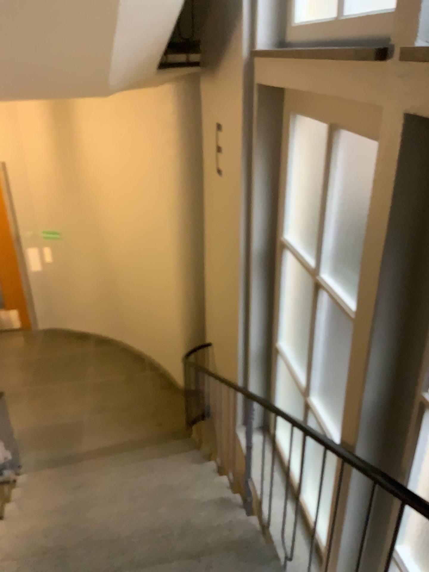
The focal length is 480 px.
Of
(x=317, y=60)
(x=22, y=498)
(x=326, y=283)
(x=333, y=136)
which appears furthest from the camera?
(x=22, y=498)

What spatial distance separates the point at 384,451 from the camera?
79.5 inches

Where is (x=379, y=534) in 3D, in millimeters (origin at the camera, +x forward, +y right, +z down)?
(1570, 540, 826)

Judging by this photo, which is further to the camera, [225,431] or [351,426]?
[225,431]

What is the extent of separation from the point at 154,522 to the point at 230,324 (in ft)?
5.83

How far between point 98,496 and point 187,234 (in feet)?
8.23

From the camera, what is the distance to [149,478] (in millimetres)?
3775

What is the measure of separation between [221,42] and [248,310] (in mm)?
1949

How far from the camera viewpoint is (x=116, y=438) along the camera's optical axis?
489 centimetres

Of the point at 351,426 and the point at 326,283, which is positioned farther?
the point at 326,283

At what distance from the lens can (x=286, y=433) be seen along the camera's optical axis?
2273mm

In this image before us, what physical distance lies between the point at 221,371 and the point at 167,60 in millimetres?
2778

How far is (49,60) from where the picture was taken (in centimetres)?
293

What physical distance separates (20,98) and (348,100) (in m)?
2.43

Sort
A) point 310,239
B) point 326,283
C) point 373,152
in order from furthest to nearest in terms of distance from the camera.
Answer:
point 310,239 → point 326,283 → point 373,152

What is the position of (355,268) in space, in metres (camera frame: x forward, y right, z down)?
(2.40, 0.70, -0.06)

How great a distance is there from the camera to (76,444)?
4.70 metres

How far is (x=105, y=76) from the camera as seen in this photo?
10.8ft

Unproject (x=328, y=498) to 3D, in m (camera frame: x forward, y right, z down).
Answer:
(2.16, 0.51, 0.98)

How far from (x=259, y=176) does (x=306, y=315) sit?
956 millimetres

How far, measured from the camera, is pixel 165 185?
16.1 ft

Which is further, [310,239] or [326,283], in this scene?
[310,239]

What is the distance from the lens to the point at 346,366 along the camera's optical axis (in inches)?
90.7
